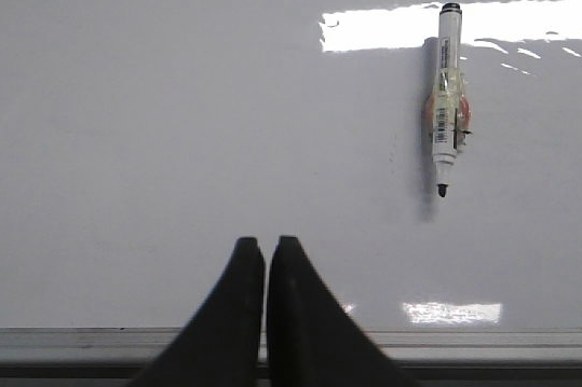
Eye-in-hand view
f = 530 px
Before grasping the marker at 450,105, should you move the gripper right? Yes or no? yes
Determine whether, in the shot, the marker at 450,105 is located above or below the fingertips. In the shot, the marker at 450,105 is above the fingertips.
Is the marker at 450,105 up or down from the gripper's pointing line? Move the gripper down.
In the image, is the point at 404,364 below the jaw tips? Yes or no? Yes.
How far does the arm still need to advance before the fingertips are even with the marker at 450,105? The marker at 450,105 is 22.8 cm ahead.
